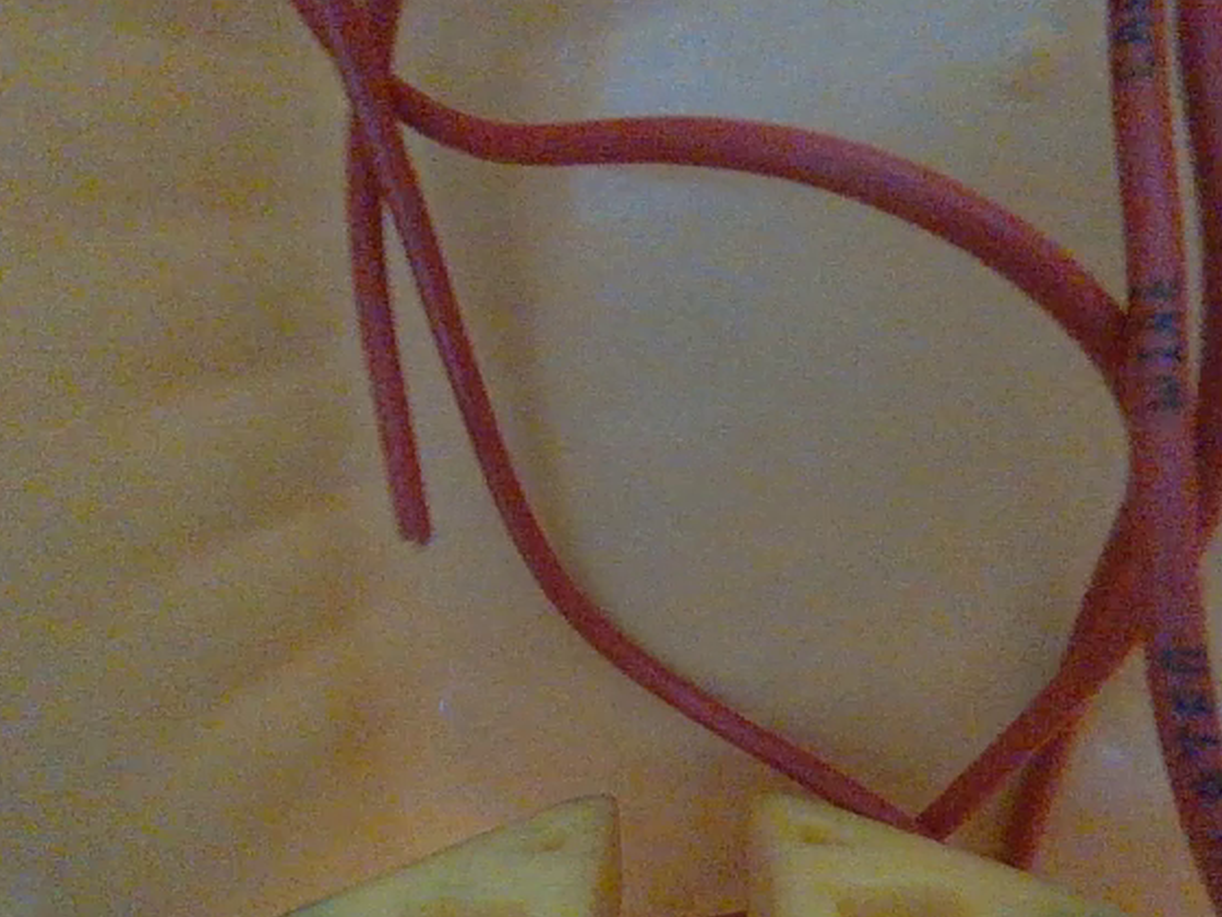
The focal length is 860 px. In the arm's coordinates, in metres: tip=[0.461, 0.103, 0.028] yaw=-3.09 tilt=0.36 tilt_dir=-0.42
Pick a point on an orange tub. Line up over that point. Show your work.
Orange tub: at (186, 424)
Where the gripper would land: (722, 753)
Error right in the image ~ -0.049 m
Error up in the image ~ 0.046 m
Image right, in the arm's axes = (cos(yaw), sin(yaw)) = (cos(-3.09), sin(-3.09)) = (-0.999, -0.052)
Image up, in the arm's axes = (-sin(yaw), cos(yaw)) = (0.052, -0.999)
Move = error right * image right + error up * image up = -0.049 * (-0.999, -0.052) + 0.046 * (0.052, -0.999) = (0.051, -0.043) m
Goal = tip + move = (0.461, 0.103) + (0.051, -0.043) = (0.512, 0.060) m
Distance to move = sqrt(0.051**2 + (-0.043)**2) = 0.067 m
Lined up before moving (within 0.02 m)? 0.067 >= 0.02, so no
